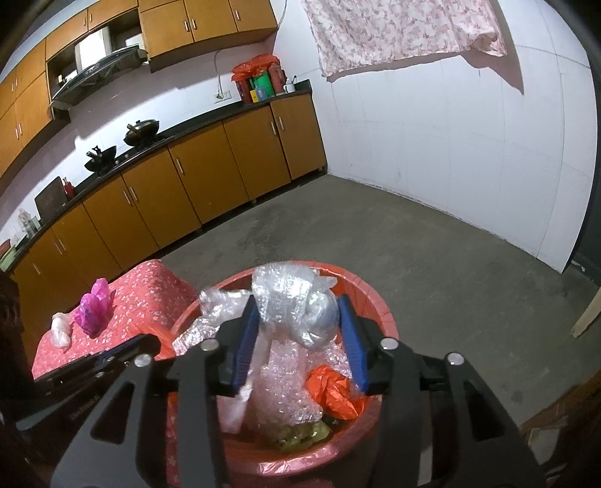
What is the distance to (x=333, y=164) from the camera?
6.080 feet

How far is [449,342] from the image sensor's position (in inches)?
22.48

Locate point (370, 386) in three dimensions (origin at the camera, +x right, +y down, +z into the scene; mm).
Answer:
(25, 50, 67)

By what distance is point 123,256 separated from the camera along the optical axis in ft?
4.506

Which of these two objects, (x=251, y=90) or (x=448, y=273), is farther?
(x=251, y=90)

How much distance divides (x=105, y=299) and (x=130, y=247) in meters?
1.363

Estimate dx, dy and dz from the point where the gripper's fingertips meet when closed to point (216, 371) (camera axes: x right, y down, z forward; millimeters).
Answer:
(-31, 10, -58)

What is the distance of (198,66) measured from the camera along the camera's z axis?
1.479 m

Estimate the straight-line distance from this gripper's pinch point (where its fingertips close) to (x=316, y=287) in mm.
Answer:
19

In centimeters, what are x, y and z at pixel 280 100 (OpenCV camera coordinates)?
(-14.1, -108.4, 149.1)

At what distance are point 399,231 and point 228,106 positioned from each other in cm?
181.9

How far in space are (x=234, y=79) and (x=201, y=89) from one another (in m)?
0.318

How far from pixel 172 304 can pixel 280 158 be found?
5.039ft

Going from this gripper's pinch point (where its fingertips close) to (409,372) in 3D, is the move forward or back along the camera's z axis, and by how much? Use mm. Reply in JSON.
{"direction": "back", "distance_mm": 64}

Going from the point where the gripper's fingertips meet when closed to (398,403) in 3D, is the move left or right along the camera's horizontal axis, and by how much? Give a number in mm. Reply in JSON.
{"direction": "right", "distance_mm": 29}

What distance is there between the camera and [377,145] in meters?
1.316

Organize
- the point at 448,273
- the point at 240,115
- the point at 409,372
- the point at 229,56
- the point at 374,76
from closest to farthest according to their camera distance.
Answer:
the point at 409,372
the point at 448,273
the point at 374,76
the point at 240,115
the point at 229,56

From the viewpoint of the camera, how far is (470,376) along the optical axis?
0.185 feet

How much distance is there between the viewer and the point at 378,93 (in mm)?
1061

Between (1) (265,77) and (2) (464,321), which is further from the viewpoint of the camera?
(1) (265,77)

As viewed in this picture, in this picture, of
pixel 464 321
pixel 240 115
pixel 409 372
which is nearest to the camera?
pixel 409 372

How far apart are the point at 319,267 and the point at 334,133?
1599mm

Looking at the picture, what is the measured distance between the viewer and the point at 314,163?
187.5 cm

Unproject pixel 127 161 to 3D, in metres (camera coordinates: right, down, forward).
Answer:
(-1.142, -0.556, 1.153)

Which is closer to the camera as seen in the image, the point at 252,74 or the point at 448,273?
the point at 448,273

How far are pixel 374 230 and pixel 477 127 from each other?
0.761 meters

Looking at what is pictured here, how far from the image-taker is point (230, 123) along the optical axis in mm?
1409
